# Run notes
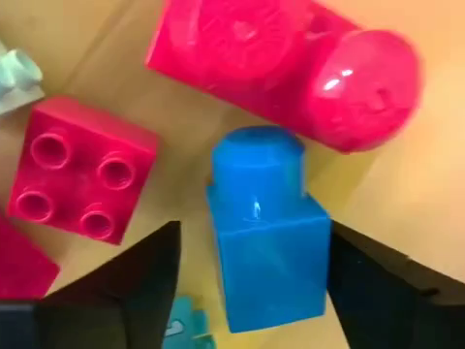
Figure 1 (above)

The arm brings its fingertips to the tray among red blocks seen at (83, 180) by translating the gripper 0.045 m to the left, 0.028 m up and 0.022 m back.
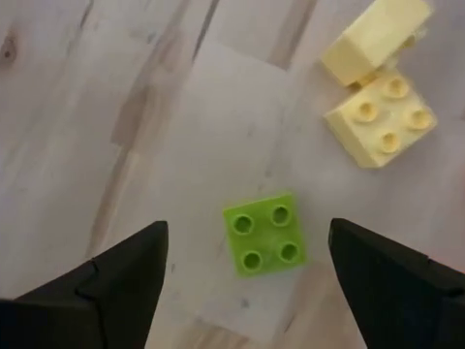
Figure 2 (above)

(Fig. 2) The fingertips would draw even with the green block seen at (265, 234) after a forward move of 0.020 m.
